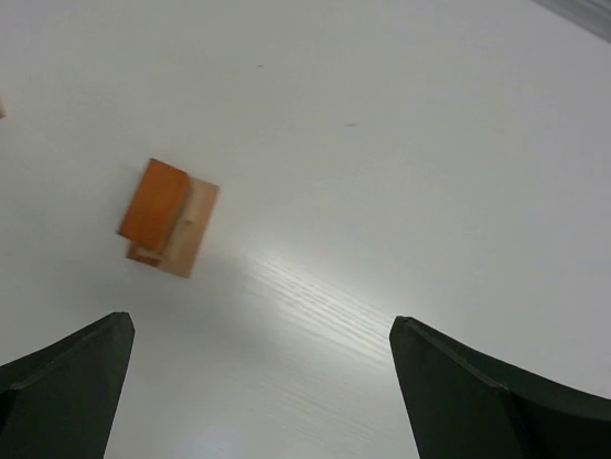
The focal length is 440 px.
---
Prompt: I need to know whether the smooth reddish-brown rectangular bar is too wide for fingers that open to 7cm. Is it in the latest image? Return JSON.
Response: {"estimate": false}

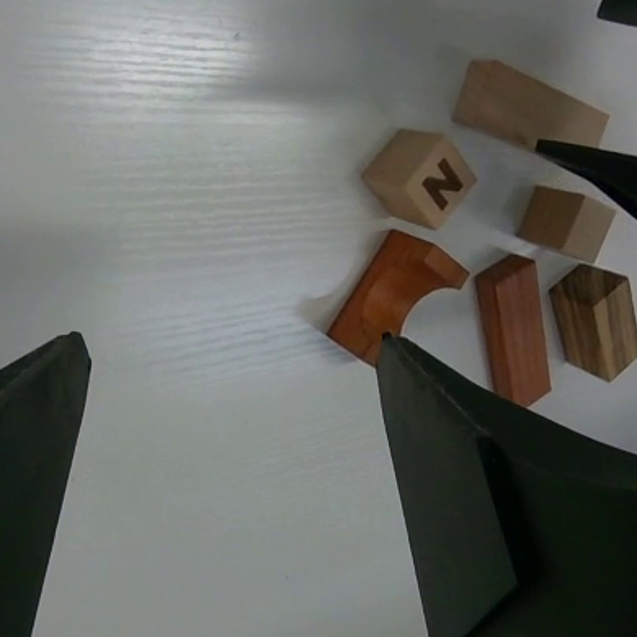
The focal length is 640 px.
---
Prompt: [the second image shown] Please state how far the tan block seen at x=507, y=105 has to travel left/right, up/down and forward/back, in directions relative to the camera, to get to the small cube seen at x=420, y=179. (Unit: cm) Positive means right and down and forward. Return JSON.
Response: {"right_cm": -4.8, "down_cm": 3.8, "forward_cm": -2.9}

